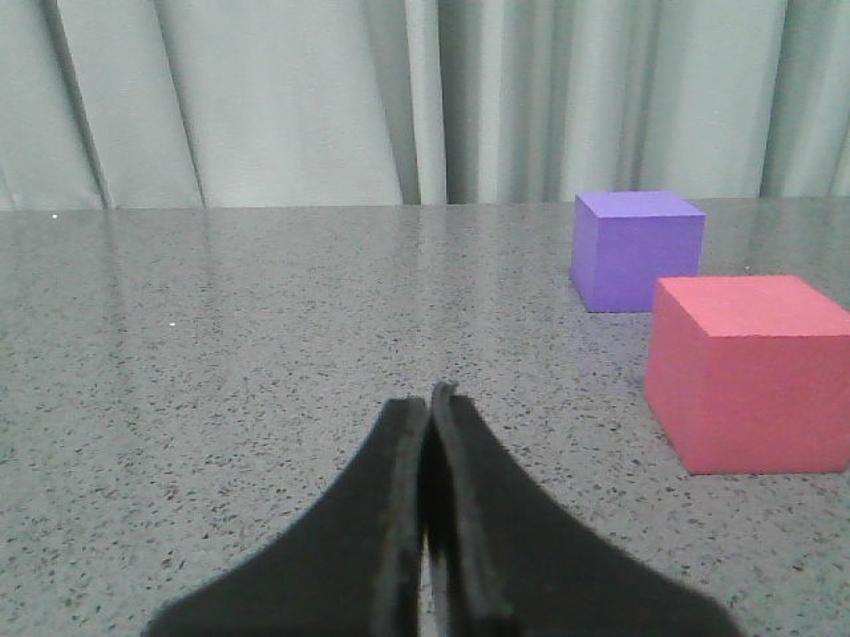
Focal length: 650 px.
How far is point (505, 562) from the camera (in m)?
0.064
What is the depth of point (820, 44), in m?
0.602
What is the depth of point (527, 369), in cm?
32.8
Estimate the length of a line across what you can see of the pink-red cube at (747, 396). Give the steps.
True size ≈ 8.0 cm
Endpoints: (747, 276), (747, 471)
Apparent size = 471 − 276 = 195 px
